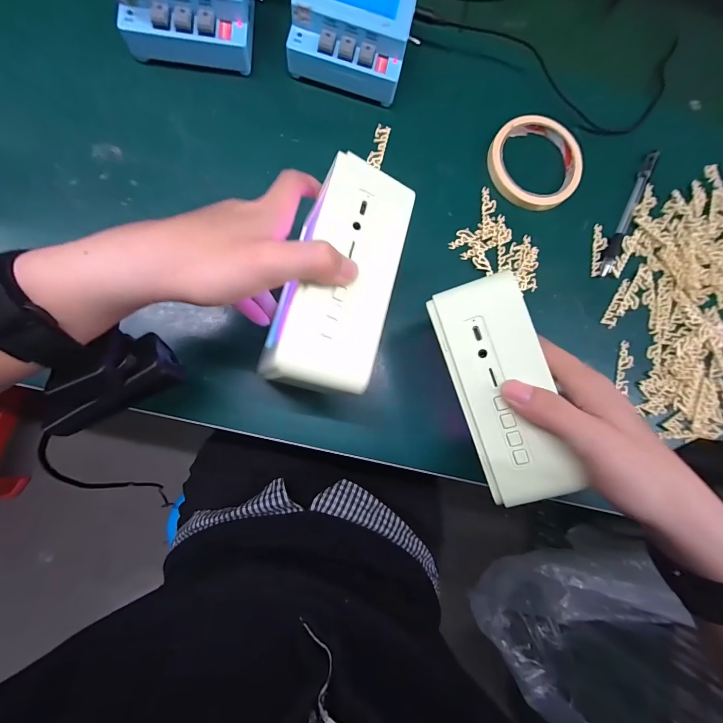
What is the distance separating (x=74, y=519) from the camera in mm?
1063

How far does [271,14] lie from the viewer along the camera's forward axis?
0.323 m

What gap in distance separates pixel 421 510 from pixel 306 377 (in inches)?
14.42

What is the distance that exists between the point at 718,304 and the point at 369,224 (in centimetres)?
39.8

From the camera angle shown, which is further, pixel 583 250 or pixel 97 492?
pixel 97 492

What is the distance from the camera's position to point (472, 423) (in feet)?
0.675

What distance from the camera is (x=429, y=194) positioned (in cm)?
32.4

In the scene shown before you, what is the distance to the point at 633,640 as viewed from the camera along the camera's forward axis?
0.575 meters

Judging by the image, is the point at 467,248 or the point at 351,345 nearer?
the point at 351,345

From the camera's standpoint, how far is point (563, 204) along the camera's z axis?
336 mm

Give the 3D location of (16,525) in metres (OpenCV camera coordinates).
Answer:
(-0.990, 0.470, 0.957)

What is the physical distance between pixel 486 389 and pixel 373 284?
93mm

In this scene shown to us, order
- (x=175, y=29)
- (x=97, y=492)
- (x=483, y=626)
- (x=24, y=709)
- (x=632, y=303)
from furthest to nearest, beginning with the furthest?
1. (x=97, y=492)
2. (x=483, y=626)
3. (x=632, y=303)
4. (x=175, y=29)
5. (x=24, y=709)

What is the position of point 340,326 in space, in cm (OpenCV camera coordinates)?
(-1.2, -1.9, 18.5)

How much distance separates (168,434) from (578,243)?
1.462 metres

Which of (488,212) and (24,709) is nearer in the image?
(24,709)

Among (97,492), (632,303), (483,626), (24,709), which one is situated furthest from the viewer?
(97,492)

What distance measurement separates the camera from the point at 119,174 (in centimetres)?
28.8

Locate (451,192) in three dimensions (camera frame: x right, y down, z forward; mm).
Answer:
(88, -165, 326)

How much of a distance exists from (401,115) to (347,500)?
1.306 ft

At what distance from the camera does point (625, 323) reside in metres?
0.326

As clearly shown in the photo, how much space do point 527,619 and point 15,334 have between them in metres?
0.818

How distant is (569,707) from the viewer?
57.6 centimetres
